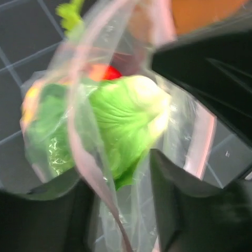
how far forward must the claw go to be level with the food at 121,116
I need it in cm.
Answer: 5
